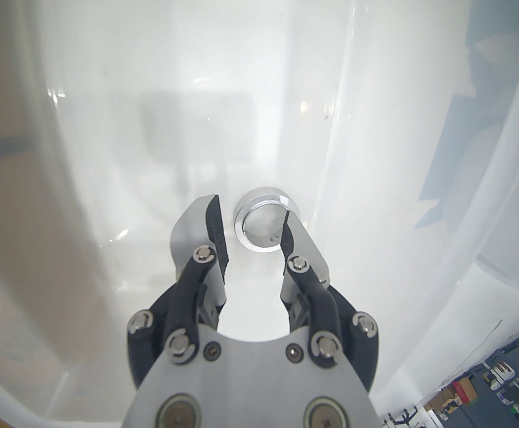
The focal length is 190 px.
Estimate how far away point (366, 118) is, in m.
0.133
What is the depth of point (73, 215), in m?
0.122
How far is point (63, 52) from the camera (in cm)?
9.0
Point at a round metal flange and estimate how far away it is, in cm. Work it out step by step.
Pixel: (260, 211)
Edge pixels: (245, 246), (280, 190)
Size in the image = sqrt((280 - 245)^2 + (246 - 190)^2) = 66 px
Real size ≈ 5.0 cm
Distance = focal length * real size / size in the image = 190 * 5.0 / 66 = 14.4 cm
